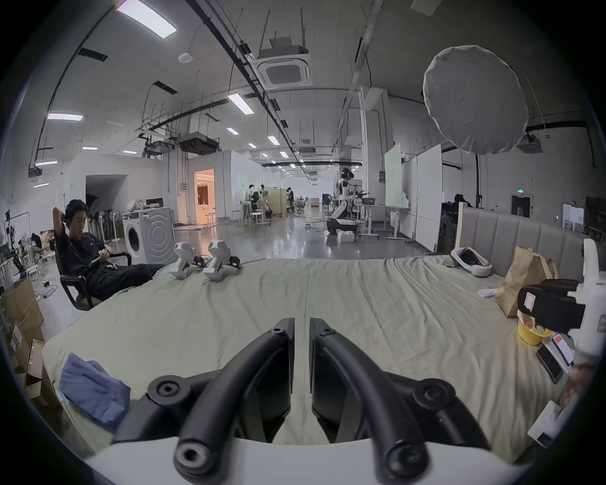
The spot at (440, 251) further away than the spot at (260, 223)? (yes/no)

no

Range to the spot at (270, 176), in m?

6.97 m or so.

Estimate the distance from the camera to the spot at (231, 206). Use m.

It's roughly 6.47 m from the lens.

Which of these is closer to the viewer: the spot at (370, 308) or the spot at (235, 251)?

Pretty sure it's the spot at (370, 308).

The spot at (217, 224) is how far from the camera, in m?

Around 6.05 m.

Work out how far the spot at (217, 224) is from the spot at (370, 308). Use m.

The distance is about 6.51 m.

